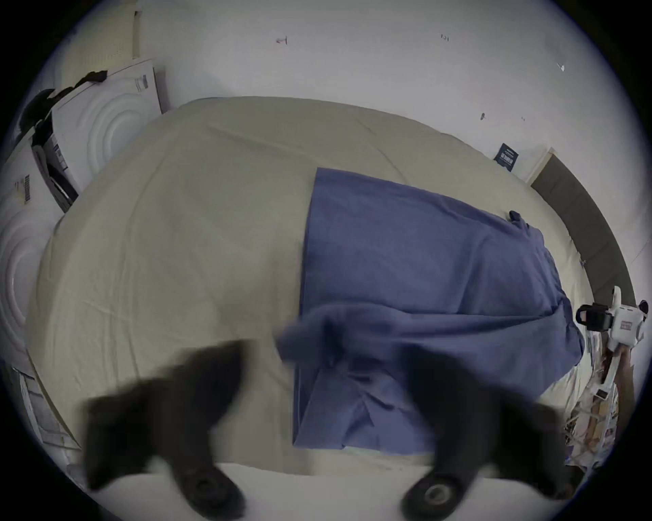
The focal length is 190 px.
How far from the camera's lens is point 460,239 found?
0.22 m

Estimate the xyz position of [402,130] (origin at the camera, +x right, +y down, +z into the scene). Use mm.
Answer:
(236, -403, 475)

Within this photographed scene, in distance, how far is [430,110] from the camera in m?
0.62

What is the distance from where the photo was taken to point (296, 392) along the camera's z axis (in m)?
0.12

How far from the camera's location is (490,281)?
19.8 centimetres

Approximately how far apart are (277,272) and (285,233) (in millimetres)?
46

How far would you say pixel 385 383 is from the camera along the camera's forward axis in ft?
0.40

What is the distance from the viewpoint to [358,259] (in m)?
0.19

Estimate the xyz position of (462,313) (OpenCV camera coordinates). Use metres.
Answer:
(0.147, 0.056, 0.169)

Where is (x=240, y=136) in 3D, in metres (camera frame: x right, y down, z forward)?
(-0.170, -0.248, 0.307)

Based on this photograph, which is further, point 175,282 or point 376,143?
point 376,143

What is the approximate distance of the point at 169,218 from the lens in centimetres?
18.8

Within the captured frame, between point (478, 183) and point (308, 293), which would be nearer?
point (308, 293)

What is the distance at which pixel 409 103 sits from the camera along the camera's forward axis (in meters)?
0.62

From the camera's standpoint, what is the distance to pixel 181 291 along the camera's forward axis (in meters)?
0.15

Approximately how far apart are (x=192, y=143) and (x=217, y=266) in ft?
1.07

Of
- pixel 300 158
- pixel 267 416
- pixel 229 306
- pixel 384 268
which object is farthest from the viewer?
pixel 300 158

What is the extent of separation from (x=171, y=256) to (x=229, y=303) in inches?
3.65

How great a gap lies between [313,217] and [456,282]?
181 mm

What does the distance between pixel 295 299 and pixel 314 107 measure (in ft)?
2.01

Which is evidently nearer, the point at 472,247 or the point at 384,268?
the point at 384,268

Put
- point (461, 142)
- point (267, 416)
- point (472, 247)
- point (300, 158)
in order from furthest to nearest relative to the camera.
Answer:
point (461, 142) → point (300, 158) → point (472, 247) → point (267, 416)

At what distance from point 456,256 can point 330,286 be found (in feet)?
0.55
